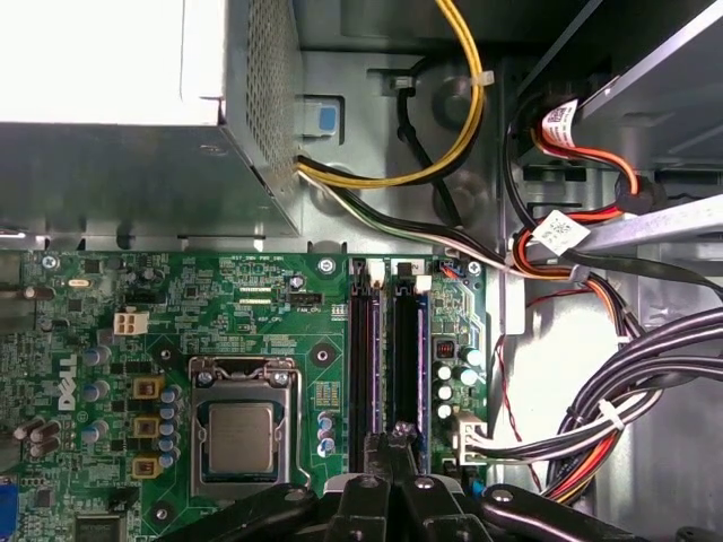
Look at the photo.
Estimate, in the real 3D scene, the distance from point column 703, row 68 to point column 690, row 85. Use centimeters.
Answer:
1.1 centimeters.
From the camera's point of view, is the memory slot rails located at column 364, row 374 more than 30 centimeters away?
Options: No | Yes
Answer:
No
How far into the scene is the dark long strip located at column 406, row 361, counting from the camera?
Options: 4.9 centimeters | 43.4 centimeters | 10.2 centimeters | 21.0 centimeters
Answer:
21.0 centimeters
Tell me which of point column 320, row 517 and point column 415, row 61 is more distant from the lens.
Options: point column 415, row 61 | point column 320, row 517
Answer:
point column 415, row 61
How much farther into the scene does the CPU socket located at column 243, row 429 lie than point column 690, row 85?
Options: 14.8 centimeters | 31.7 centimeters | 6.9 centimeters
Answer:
6.9 centimeters
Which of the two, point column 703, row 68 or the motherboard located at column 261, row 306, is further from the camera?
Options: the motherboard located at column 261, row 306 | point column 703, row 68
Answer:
the motherboard located at column 261, row 306
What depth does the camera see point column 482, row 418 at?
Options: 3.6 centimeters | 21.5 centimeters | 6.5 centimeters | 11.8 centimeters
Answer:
21.5 centimeters
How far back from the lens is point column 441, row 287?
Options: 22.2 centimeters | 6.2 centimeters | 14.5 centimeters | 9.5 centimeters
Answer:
22.2 centimeters
